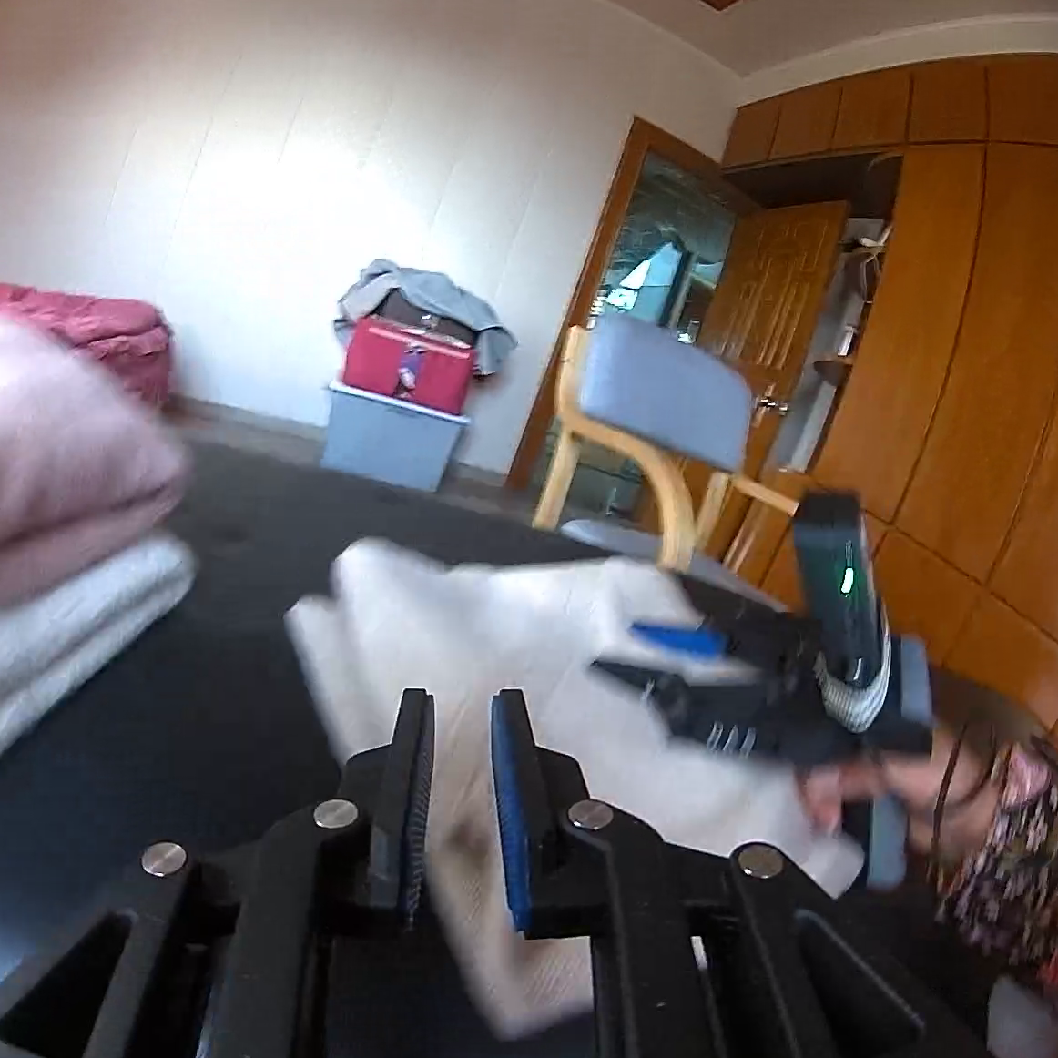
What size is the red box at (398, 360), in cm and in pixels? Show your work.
Real size ≈ 49.4 cm
Edge pixels: (347, 347), (470, 380)
Size in the image = √((470 − 347)² + (380 − 347)²) = 127 px
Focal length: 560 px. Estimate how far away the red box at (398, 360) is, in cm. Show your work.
Depth = focal length × real size / size in the image = 560 × 49.4 / 127 = 217.8 cm
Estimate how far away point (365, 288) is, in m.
2.033
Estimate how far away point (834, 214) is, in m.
1.682
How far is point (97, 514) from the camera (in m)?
0.194
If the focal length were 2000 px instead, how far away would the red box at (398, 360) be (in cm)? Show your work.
Depth = focal length × real size / size in the image = 2000 × 49.4 / 127 = 778.0 cm
